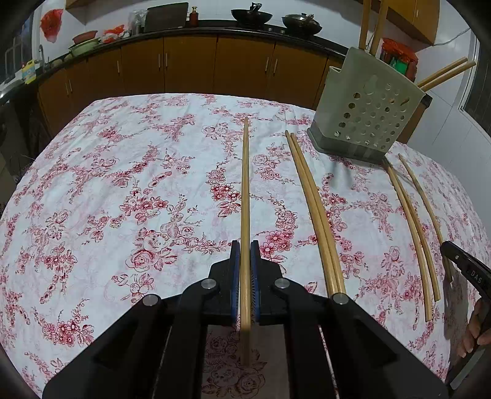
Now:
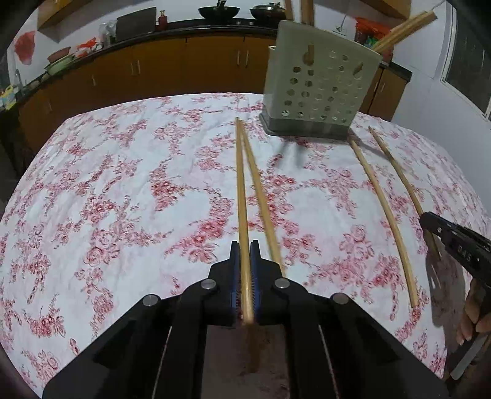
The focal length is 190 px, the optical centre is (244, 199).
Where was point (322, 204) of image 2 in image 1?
[368, 225]
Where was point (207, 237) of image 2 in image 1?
[275, 248]
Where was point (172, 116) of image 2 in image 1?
[221, 116]
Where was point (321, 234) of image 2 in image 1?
[368, 252]
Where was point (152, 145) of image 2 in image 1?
[205, 144]
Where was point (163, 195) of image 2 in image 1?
[225, 200]
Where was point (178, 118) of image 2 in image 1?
[228, 119]
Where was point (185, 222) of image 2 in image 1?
[253, 232]
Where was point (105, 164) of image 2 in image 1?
[150, 156]
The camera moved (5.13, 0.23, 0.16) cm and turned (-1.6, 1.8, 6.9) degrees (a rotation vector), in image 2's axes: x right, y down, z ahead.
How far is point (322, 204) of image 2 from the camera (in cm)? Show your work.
Same point in image 1: (368, 225)
Lens distortion: too large to triangulate
Depth by eye: about 16.7 cm
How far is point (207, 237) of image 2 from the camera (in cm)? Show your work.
Same point in image 1: (275, 248)
Lens distortion: small
Corrected for the turn = (275, 248) rotated by (1.6, -1.8, -6.9) degrees = (274, 238)
Disparity in x = 274 - 207 = 67 px
Pixels from centre = 274 - 244 = 30 px
Depth = (focal length * move right - pixels from centre * move ahead) / disparity = (190 * 5.13 - 30 * 0.16) / 67 = (974.7 - 4.8) / 67 = 969.9 / 67 = 14.5 cm
